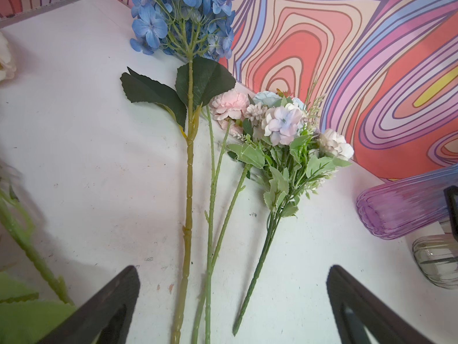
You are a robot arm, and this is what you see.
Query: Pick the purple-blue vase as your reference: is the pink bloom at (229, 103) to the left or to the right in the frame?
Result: Left.
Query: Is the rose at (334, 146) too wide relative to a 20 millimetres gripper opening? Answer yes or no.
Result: Yes.
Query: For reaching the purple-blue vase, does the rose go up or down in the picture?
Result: Down.
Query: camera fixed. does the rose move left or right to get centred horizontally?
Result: Left.
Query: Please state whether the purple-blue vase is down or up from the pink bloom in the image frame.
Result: Down.
